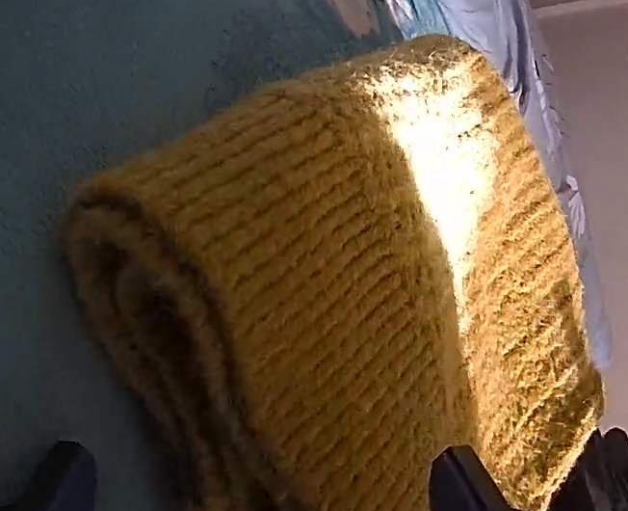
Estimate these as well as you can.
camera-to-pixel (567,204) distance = 77.5 centimeters
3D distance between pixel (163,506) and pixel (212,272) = 6.6 centimeters
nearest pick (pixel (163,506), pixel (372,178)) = Pixel (163,506)
